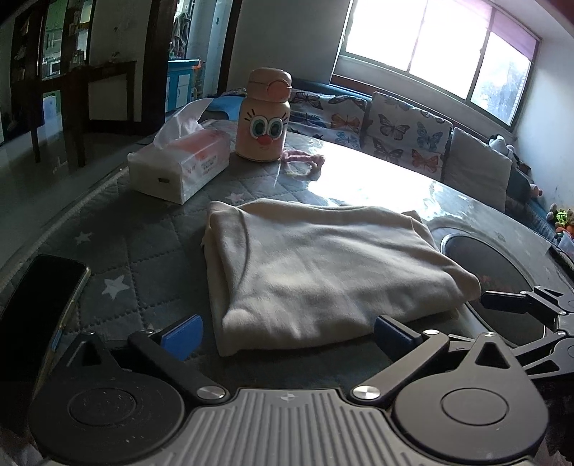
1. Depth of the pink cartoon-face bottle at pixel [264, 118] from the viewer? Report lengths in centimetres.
Approx. 36 cm
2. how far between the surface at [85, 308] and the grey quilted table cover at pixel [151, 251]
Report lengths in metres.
Approx. 0.09 m
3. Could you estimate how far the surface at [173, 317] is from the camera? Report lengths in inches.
Approx. 7 in
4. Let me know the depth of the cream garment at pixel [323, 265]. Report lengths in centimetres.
Approx. 23 cm
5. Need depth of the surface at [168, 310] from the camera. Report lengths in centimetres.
Approx. 19 cm
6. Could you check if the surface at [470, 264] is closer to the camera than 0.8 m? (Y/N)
Y
